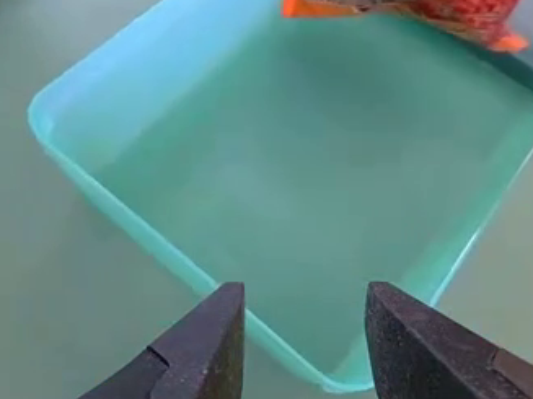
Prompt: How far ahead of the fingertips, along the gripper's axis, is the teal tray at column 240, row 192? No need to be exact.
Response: 0.18 m

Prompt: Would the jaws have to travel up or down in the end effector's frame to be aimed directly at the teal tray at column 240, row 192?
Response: down

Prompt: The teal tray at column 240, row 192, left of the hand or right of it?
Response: left

